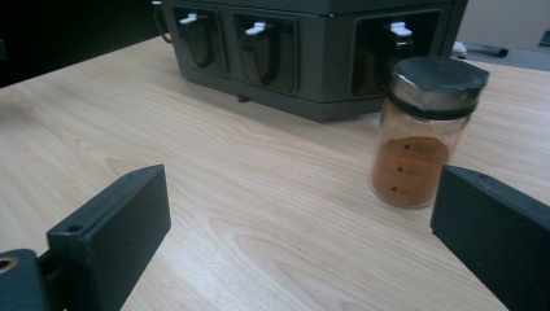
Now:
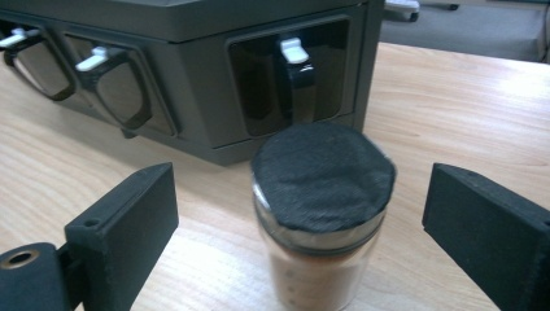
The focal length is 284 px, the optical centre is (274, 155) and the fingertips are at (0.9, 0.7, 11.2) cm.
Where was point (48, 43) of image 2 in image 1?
[211, 24]
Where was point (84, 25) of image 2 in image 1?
[250, 7]
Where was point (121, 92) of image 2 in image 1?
[262, 57]
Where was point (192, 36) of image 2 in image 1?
[337, 12]
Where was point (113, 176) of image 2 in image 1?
[236, 123]
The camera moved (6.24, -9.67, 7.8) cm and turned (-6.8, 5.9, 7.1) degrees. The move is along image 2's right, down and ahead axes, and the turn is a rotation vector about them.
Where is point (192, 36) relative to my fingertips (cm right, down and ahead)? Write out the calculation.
Same point in image 1: (337, 12)
Lens distortion: small
Without the rotation = (337, 12) rotated by (6.8, -5.9, -7.1) degrees = (289, -36)
Disparity in x = 289 − 192 = 97 px
Pixels from centre = 289 − 274 = 15 px
Depth = (focal length × move right − pixels from centre × move ahead) ÷ disparity = (284 × 6.24 − 15 × 7.8) ÷ 97 = (1772.16 − 117) ÷ 97 = 1655.16 ÷ 97 = 17.1 cm
Right of the camera = (x − centre x) × depth ÷ focal length = (192 − 274) × 17.1 ÷ 284 = -4.9 cm
Down from the camera = (y − centre y) × depth ÷ focal length = (36 − 155) × 17.1 ÷ 284 = -7.2 cm
From the fingertips = (right, down, depth) − fingertips = (-4.9, -7.2, 17.1) − (0.9, 0.7, 11.2) = (-5.8, -7.9, 5.9) cm
Between the fingers? no
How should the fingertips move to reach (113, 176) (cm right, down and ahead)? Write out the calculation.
Same point in image 1: (236, 123)
Lens distortion: small
Without the rotation = (236, 123) rotated by (6.8, -5.9, -7.1) degrees = (199, 94)
Disparity in x = 199 − 113 = 86 px
Pixels from centre = 199 − 274 = -75 px
Depth = (focal length × move right − pixels from centre × move ahead) ÷ disparity = (284 × 6.24 − (-75) × 7.8) ÷ 86 = (1772.16 − (-585)) ÷ 86 = 2357.16 ÷ 86 = 27.4 cm
Right of the camera ≈ -15.7 cm
Down from the camera ≈ 2.1 cm
From the fingertips = (right, down, depth) − fingertips = (-15.7, 2.1, 27.4) − (0.9, 0.7, 11.2) = (-16.6, 1.4, 16.2) cm
Between the fingers? no
